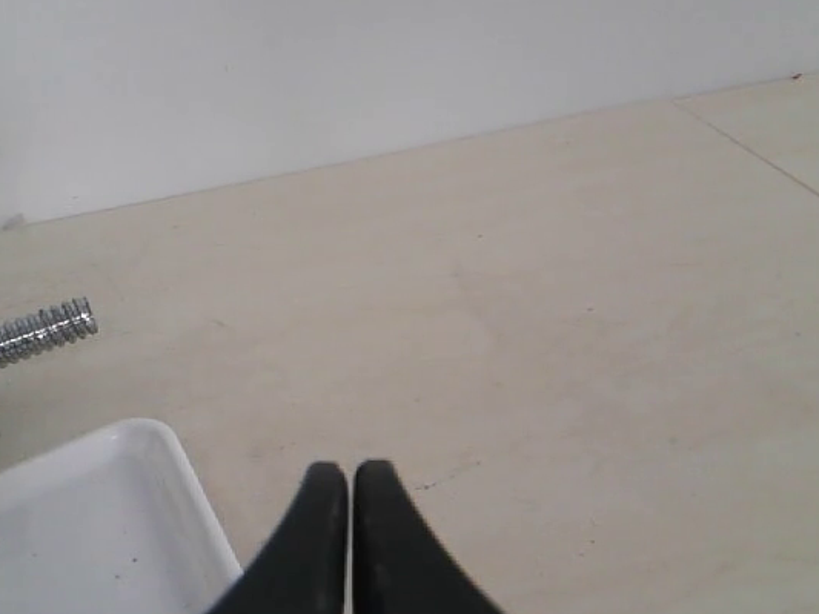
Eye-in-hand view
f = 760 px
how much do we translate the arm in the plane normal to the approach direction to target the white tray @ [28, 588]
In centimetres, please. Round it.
I'd say 14 cm left and 16 cm down.
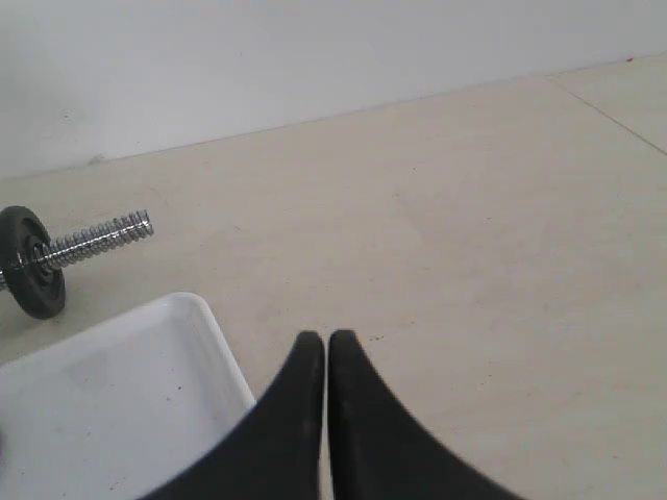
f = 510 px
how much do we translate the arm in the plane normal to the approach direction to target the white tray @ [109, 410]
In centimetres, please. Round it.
I'd say 14 cm left and 16 cm down.
